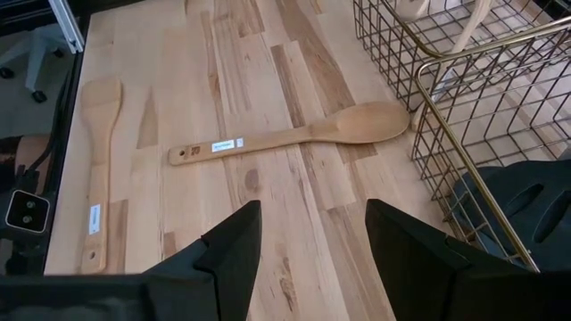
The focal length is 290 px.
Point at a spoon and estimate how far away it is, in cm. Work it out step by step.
Location: (294, 134)
Opposite edges: (169, 156), (410, 116)
Size in the image = √((410 - 169)² + (156 - 116)²) = 244 px
Physical size ≈ 31.2 cm
Distance = focal length · physical size / size in the image = 290 · 31.2 / 244 = 37.1 cm
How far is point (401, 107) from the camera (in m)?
0.369
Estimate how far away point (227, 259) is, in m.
0.064
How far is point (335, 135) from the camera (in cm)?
36.1
